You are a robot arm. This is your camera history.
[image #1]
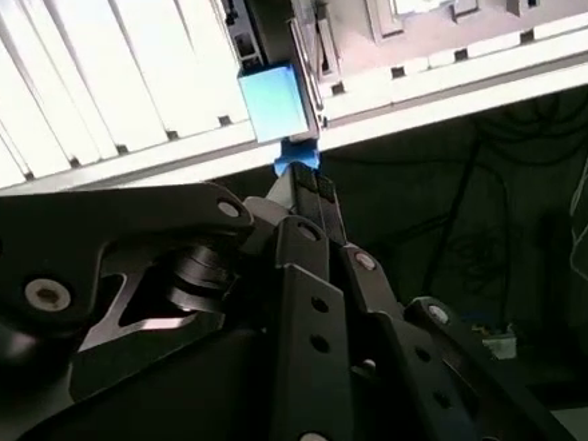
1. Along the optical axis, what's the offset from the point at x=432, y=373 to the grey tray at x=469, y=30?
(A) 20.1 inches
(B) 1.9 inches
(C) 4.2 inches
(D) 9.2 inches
(D) 9.2 inches
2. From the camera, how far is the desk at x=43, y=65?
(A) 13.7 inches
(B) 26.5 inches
(A) 13.7 inches
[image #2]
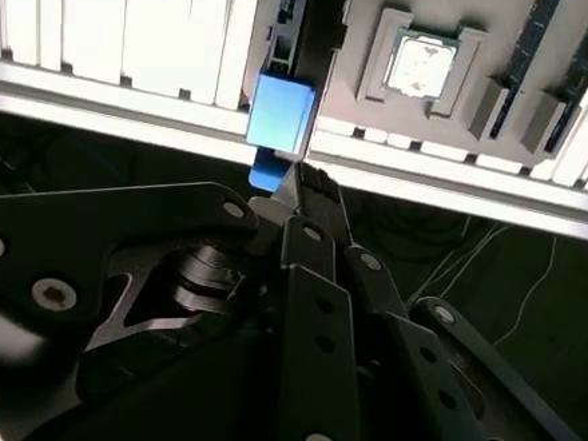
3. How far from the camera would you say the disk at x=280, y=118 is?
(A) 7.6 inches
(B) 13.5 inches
(A) 7.6 inches
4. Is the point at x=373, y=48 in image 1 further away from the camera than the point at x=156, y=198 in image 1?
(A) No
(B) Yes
(B) Yes
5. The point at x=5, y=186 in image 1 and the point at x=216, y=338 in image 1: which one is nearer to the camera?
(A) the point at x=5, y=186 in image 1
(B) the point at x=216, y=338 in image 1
(B) the point at x=216, y=338 in image 1
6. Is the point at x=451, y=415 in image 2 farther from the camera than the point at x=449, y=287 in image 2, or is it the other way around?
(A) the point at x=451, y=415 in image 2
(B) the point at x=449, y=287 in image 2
(B) the point at x=449, y=287 in image 2
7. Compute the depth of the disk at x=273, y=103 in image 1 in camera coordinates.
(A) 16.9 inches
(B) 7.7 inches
(B) 7.7 inches
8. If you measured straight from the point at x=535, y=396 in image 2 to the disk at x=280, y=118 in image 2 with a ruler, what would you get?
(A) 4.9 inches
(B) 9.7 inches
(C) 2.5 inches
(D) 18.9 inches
(A) 4.9 inches
